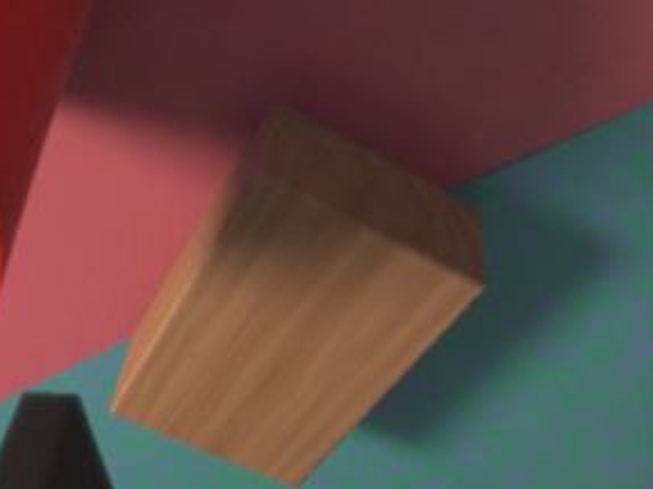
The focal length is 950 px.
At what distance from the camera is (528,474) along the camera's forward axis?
26.0cm

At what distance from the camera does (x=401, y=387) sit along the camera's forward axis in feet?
0.79

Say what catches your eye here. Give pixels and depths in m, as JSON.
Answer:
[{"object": "block", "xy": [299, 301], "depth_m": 0.189}]

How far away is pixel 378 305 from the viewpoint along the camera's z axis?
0.618 ft

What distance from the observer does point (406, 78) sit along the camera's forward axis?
7.34 inches

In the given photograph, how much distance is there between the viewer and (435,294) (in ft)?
0.61

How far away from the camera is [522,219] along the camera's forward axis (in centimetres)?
20.4
